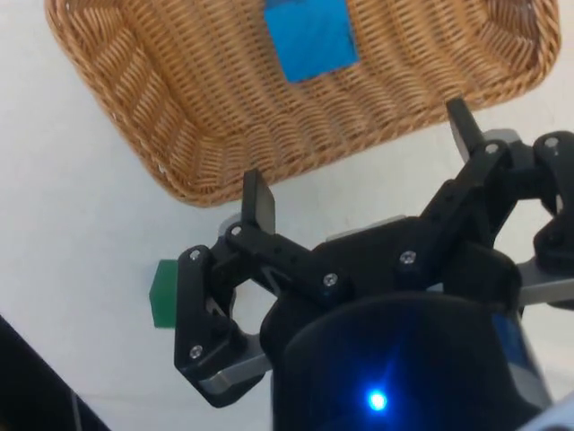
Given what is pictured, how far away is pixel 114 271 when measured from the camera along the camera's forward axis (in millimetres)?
569

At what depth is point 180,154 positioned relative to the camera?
43.3cm

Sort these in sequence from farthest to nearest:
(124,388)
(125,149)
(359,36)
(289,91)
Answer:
(124,388)
(125,149)
(289,91)
(359,36)

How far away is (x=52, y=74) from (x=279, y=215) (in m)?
0.224

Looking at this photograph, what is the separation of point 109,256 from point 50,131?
0.143 m

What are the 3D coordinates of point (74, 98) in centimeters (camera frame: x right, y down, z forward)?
(-17.5, -10.4, 44.9)

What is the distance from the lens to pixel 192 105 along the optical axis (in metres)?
0.437

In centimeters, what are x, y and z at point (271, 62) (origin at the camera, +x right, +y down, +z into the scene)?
(-1.3, -12.3, 41.4)

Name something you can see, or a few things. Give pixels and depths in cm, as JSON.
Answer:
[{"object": "cube", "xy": [310, 39], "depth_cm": 34.9}, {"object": "basket", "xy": [161, 108], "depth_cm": 42.2}]

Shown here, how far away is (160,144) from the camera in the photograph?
41.7 centimetres

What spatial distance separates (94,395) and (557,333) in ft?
1.849

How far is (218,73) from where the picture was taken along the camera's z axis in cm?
42.0

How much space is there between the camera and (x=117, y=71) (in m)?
0.388

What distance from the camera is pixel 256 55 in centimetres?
41.1

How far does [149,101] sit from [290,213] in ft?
0.555

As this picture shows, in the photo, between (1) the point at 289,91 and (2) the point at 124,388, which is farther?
(2) the point at 124,388

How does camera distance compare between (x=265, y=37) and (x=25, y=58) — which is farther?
(x=25, y=58)

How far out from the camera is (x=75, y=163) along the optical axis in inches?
19.23
